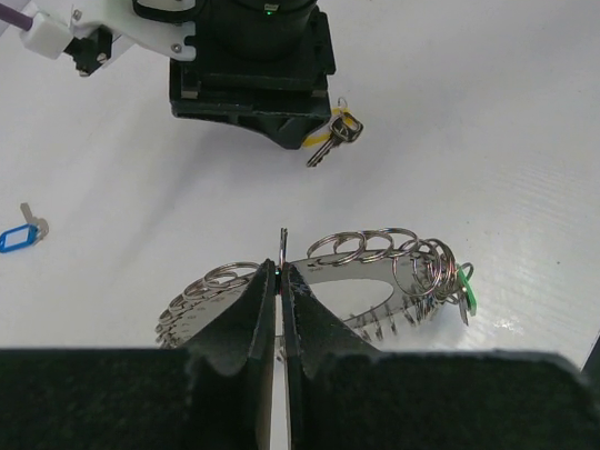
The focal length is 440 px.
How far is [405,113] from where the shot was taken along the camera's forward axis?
1.117 feet

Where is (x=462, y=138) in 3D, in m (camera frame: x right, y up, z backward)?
(0.118, 0.063, -0.320)

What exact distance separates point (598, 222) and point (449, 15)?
0.203 m

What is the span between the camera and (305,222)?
0.330 metres

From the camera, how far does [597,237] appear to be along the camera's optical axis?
0.896 ft

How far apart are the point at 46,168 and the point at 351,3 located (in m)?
0.340

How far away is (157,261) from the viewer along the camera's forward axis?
354mm

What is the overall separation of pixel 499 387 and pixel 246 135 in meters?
0.359

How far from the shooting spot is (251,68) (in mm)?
251

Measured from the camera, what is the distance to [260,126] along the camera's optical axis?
0.310 meters

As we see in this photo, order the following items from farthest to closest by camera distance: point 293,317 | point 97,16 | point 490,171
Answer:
point 490,171 → point 97,16 → point 293,317

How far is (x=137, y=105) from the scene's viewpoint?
0.426m

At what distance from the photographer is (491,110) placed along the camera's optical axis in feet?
1.056

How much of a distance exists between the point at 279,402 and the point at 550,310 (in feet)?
0.755

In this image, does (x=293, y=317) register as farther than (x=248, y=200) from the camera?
No

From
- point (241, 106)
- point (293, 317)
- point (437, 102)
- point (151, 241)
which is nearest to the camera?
point (293, 317)

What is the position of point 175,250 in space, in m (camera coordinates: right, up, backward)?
(-0.102, -0.021, -0.353)

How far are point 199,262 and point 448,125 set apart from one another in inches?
8.55

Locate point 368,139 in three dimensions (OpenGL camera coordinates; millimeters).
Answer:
(53, 67, -341)

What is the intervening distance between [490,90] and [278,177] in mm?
173

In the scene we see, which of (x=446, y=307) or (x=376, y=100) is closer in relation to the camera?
(x=446, y=307)

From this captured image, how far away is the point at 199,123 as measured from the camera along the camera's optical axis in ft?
1.293

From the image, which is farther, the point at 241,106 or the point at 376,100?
the point at 376,100
